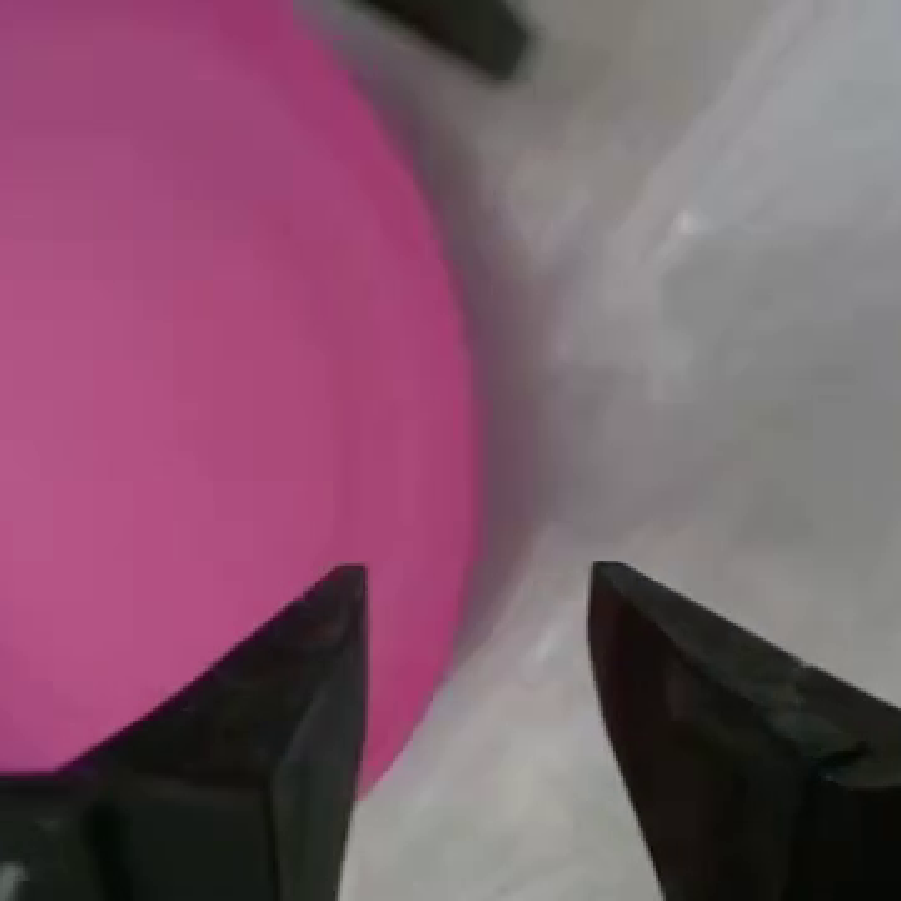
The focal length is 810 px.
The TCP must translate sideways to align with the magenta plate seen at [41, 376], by 10.1 cm to the left.
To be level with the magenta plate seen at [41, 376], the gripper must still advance 9.2 cm.
